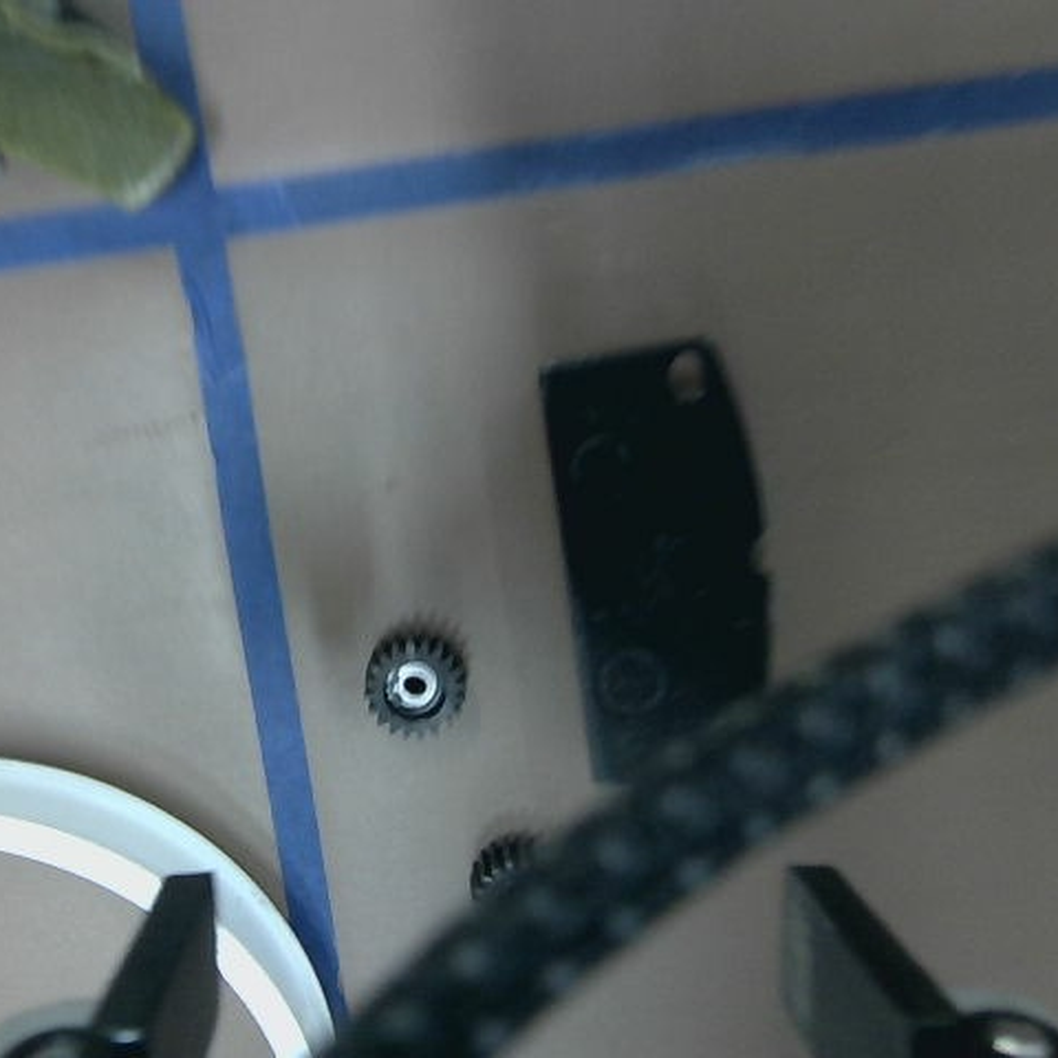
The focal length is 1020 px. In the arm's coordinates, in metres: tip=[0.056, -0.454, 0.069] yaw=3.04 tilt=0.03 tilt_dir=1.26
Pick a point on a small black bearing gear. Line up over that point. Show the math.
Small black bearing gear: pixel (417, 673)
Spot straight below the gripper: (495, 899)
Error right in the image: about -0.013 m
Error up in the image: about 0.020 m
Image right, in the arm's axes = (cos(yaw), sin(yaw)) = (cos(3.04), sin(3.04)) = (-0.995, 0.101)
Image up, in the arm's axes = (-sin(yaw), cos(yaw)) = (-0.101, -0.995)
Move = error right * image right + error up * image up = -0.013 * (-0.995, 0.101) + 0.020 * (-0.101, -0.995) = (0.011, -0.021) m
New position = tip + move = (0.056, -0.454) + (0.011, -0.021) = (0.067, -0.475) m
Distance to move = sqrt(0.011^2 + (-0.021)^2) = 0.024 m
Lined up already (within 0.02 m)? 0.024 >= 0.02, so no
